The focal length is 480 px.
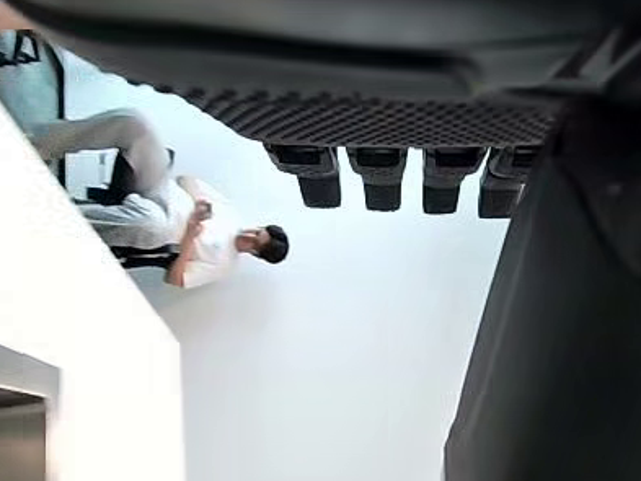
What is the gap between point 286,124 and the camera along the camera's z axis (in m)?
0.087

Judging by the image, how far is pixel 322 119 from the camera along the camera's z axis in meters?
0.083

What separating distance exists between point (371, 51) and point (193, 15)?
0.056ft

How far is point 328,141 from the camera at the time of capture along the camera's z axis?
9.7cm

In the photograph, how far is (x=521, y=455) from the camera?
1.99 inches

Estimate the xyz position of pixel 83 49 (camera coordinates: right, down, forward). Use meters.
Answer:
(-0.025, -0.020, 0.061)

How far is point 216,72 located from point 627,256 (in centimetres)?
4.8

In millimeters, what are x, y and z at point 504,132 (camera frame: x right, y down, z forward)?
(29, -17, 74)

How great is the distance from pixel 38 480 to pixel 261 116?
0.364 m

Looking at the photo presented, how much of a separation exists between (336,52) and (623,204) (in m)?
0.032

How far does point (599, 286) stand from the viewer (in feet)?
0.146

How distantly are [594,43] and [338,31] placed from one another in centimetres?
2.5

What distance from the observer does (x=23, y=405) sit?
1.146 ft

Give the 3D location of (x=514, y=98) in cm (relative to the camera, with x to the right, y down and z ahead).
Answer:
(2.3, -1.7, 5.6)

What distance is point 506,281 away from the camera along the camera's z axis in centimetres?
5.9

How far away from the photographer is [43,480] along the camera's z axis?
0.349 meters

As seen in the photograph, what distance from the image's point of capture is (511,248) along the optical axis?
0.061m
